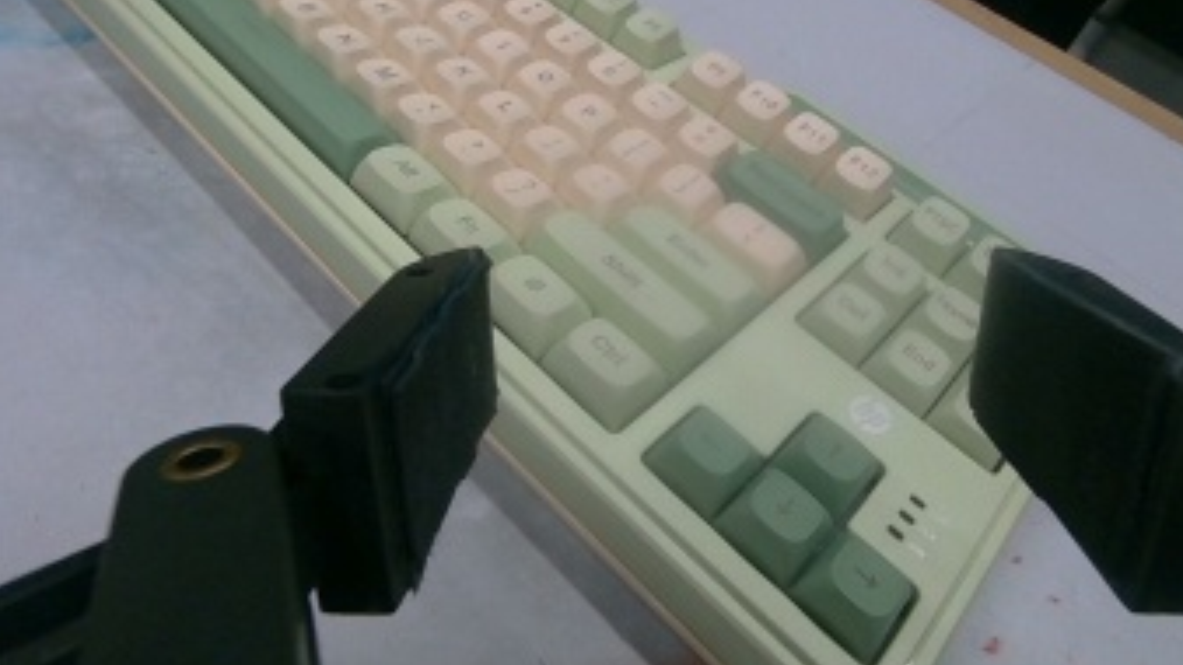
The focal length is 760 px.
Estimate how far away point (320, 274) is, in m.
0.192
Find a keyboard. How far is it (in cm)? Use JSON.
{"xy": [446, 92], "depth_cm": 21.3}
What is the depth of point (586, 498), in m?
0.153
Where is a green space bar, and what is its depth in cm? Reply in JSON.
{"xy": [327, 117], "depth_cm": 19.2}
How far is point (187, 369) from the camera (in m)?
0.165
